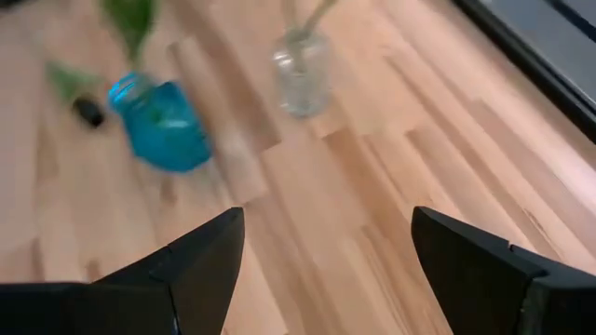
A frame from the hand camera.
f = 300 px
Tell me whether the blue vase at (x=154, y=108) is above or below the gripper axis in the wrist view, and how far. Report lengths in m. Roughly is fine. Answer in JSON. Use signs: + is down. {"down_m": -0.01}
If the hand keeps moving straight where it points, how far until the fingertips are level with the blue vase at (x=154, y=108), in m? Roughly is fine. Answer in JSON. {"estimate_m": 0.18}
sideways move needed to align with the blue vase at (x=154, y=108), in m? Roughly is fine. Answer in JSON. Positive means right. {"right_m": -0.15}
